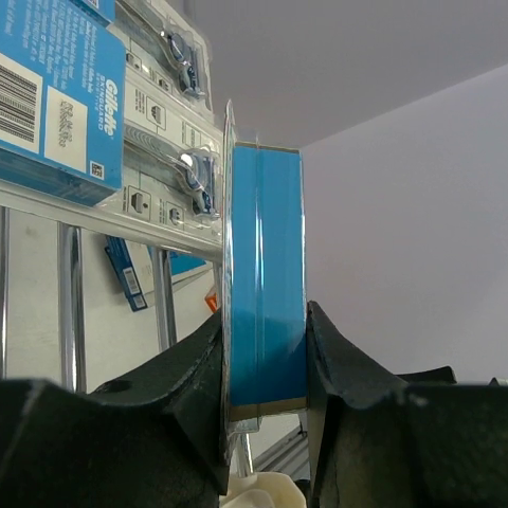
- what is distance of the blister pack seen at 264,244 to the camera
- Roughly 4.8 inches from the viewpoint.
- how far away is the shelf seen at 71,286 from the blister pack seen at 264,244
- approx 4.3 inches
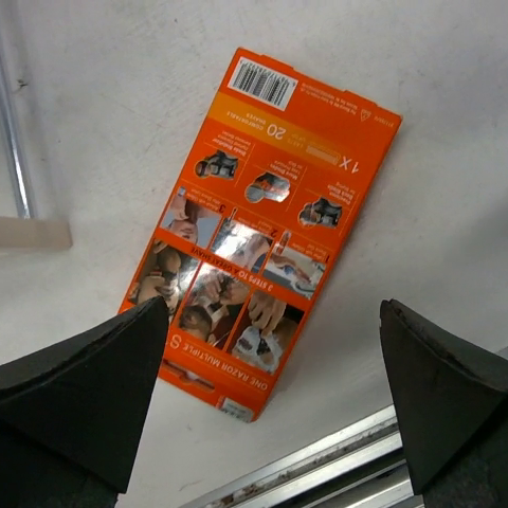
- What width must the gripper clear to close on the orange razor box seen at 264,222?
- Close to 3.9 inches.
